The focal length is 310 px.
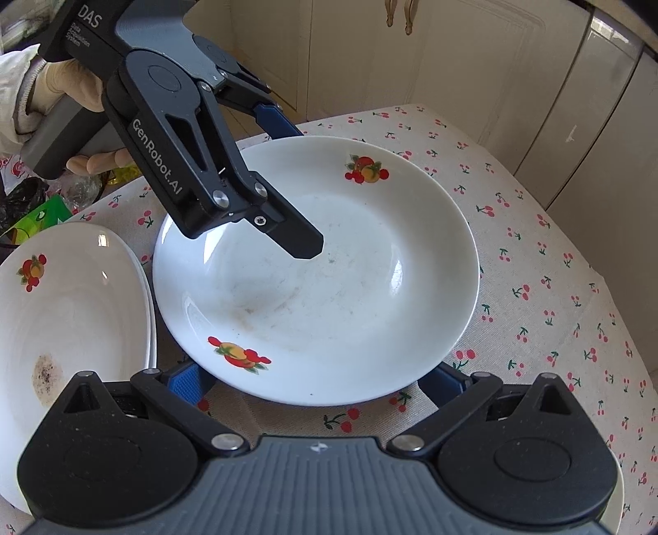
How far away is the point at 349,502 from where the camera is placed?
1.62 inches

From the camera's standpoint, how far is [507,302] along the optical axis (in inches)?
7.20

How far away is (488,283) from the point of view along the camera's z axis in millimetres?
190

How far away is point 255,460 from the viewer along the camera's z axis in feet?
0.17

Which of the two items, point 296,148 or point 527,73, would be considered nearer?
point 296,148

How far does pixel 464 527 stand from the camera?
0.03m

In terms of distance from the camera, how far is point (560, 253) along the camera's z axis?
0.679 ft

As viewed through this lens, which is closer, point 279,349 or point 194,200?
point 194,200

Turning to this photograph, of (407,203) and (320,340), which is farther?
(407,203)

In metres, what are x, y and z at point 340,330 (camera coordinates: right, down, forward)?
(0.011, 0.026, 0.168)

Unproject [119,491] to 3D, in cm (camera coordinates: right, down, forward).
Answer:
(-3.5, 3.7, 3.6)

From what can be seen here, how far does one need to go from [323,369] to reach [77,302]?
165mm

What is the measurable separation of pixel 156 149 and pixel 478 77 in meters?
0.57

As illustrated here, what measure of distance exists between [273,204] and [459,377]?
0.330 feet

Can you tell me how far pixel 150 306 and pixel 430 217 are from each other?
171mm

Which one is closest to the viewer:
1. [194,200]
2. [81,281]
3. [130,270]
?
[194,200]

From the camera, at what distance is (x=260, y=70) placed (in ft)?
3.76

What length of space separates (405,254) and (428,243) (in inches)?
0.66

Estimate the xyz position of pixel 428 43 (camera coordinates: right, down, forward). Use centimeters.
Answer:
(21.7, -47.8, 44.5)

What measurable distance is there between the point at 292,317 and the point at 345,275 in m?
0.04

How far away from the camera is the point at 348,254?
0.636 ft

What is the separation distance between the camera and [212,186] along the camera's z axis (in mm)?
88

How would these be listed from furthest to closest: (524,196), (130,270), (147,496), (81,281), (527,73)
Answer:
1. (527,73)
2. (524,196)
3. (81,281)
4. (130,270)
5. (147,496)
